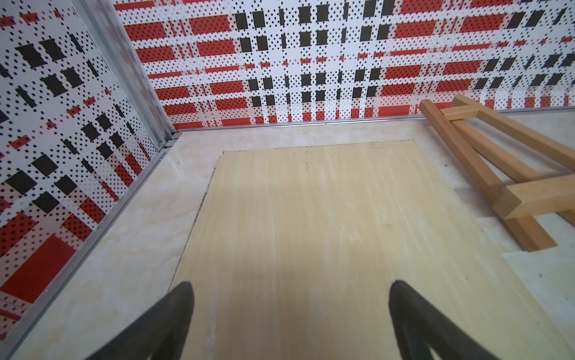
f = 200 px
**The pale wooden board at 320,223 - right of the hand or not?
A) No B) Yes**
B)

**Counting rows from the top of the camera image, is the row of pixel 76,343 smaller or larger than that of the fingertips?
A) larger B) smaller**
A)

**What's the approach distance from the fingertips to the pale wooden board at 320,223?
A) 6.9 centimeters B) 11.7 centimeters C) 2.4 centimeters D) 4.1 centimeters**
B)

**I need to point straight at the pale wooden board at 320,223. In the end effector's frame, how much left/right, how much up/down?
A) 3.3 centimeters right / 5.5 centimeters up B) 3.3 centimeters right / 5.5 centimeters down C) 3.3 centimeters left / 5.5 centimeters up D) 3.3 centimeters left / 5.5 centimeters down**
B)

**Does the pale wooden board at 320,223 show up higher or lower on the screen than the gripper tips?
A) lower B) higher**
B)

